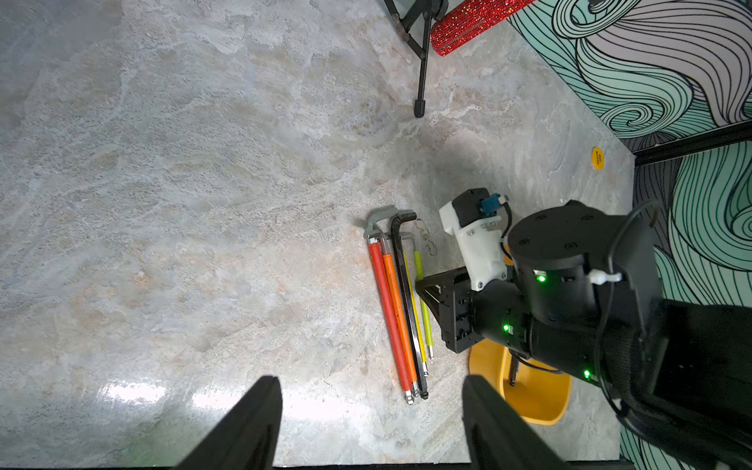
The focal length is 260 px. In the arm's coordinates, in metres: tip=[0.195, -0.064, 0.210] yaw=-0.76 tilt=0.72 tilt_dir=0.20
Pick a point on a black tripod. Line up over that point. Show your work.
Black tripod: at (403, 25)
Going straight down, the gripper lands at: (282, 308)
Offset right in the picture ≈ 0.142 m
Offset up in the picture ≈ 0.346 m
Picture right, in the arm's axes = (cos(yaw), sin(yaw)) = (cos(-0.76), sin(-0.76)) = (0.725, -0.689)
Picture up, in the arm's axes = (-sin(yaw), cos(yaw)) = (0.689, 0.725)
Move = offset right × picture right + offset up × picture up = 0.142 × (0.725, -0.689) + 0.346 × (0.689, 0.725) = (0.341, 0.153) m
Goal = tip + move = (0.195, -0.064) + (0.341, 0.153) = (0.536, 0.089) m
Distance to move = √(0.341² + 0.153²) = 0.374 m
Lined up already (within 0.02 m)? 0.374 ≥ 0.02, so no
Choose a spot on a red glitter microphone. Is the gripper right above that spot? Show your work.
Red glitter microphone: at (476, 15)
Going straight down, the gripper lands at: (282, 308)
Offset right in the picture ≈ 0.190 m
Offset up in the picture ≈ 0.313 m
Picture right, in the arm's axes = (cos(yaw), sin(yaw)) = (cos(-0.76), sin(-0.76)) = (0.725, -0.689)
Picture up, in the arm's axes = (-sin(yaw), cos(yaw)) = (0.689, 0.725)
Move = offset right × picture right + offset up × picture up = 0.190 × (0.725, -0.689) + 0.313 × (0.689, 0.725) = (0.353, 0.096) m
Goal = tip + move = (0.195, -0.064) + (0.353, 0.096) = (0.548, 0.032) m
Distance to move = √(0.353² + 0.096²) = 0.366 m
Lined up (within 0.02 m)? 0.366 ≥ 0.02, so no
